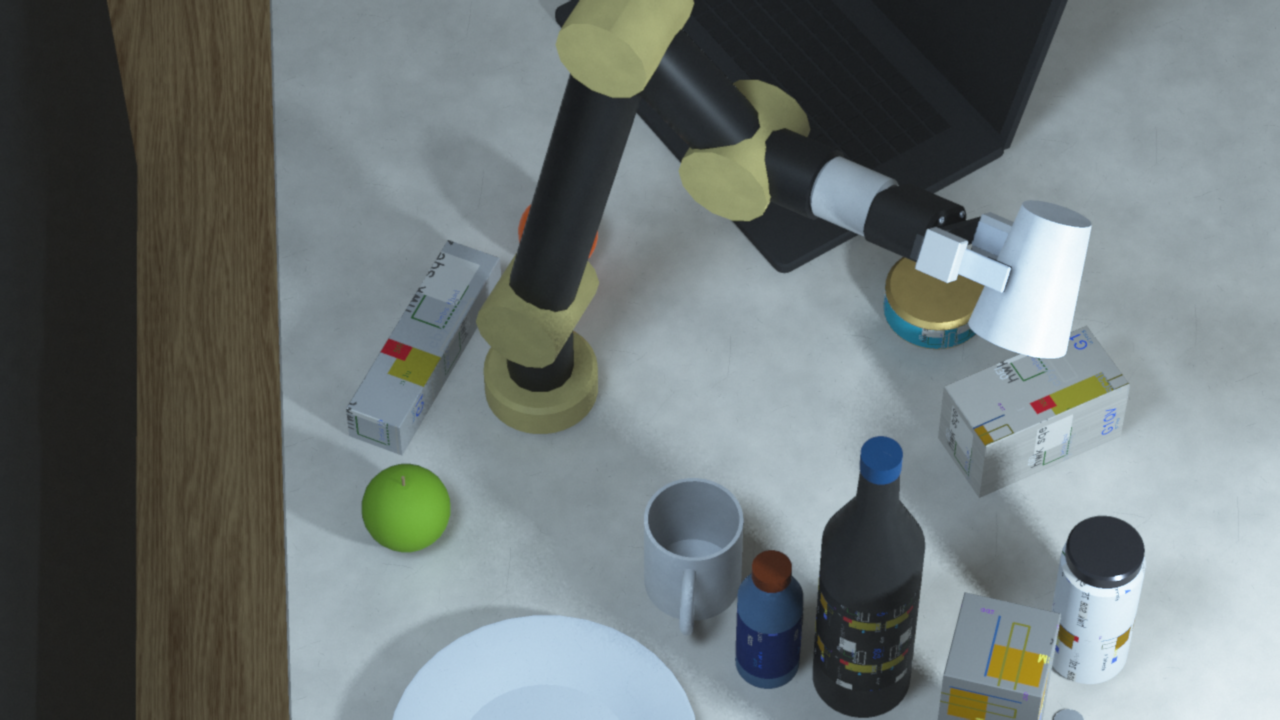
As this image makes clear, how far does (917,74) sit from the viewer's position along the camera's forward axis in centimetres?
308.7

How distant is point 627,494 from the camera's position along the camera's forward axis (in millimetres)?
2842

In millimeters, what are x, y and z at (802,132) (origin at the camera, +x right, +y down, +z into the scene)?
(119, -166, 2594)

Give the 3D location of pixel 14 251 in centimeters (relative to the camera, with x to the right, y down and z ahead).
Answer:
(-51.5, -8.9, 292.1)

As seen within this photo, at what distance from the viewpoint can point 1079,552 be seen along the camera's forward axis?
103.48 inches

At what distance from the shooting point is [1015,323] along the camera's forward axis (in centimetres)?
246.9

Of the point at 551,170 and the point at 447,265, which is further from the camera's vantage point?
the point at 447,265

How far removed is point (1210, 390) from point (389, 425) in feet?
2.200

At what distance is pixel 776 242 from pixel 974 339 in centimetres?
18.7

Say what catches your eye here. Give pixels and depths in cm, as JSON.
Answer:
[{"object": "mug", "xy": [693, 550], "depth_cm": 280.5}, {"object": "box", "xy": [422, 348], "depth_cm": 287.8}]

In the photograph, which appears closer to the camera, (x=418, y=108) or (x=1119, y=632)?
(x=1119, y=632)

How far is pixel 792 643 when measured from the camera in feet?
8.837

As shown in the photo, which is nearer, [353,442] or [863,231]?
[863,231]

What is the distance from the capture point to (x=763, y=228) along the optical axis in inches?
117.58

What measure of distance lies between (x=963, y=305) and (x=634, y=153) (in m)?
0.333

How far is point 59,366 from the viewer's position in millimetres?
3182

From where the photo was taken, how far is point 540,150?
3.053 meters

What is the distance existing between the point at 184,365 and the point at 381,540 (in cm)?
117.6
